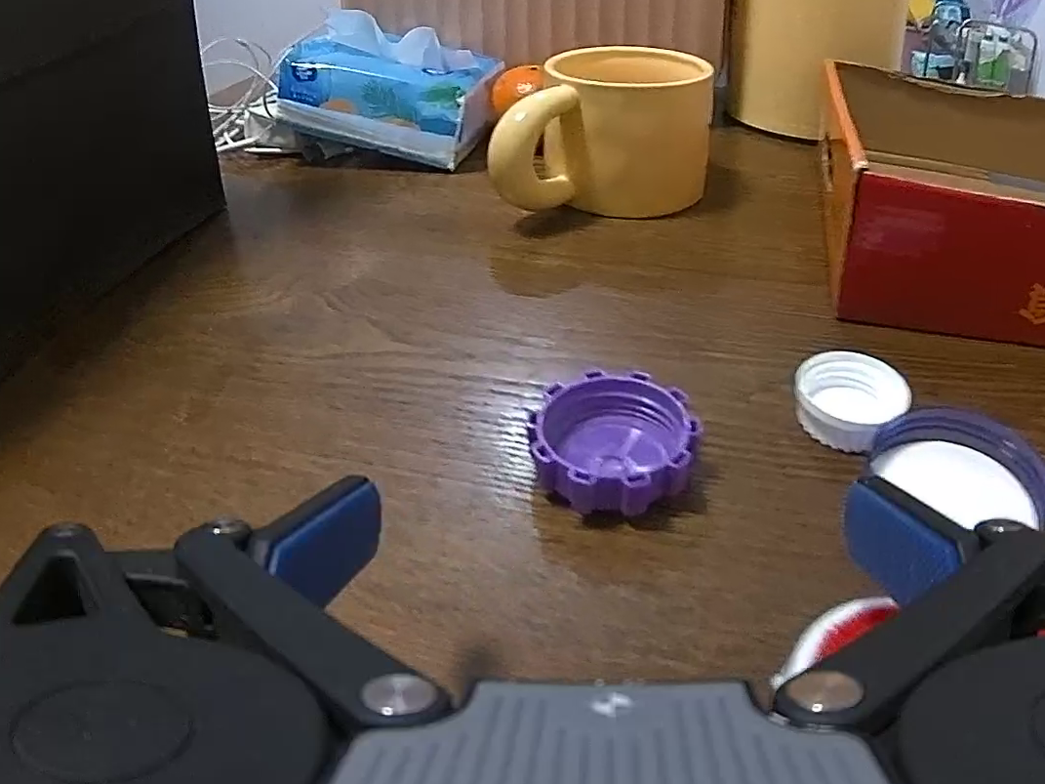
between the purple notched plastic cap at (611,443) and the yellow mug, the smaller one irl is the purple notched plastic cap.
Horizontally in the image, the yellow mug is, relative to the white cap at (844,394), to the left.
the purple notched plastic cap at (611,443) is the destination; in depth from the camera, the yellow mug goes closer
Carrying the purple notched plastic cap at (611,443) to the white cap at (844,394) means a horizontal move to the right in the frame.
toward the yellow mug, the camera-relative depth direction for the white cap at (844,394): farther
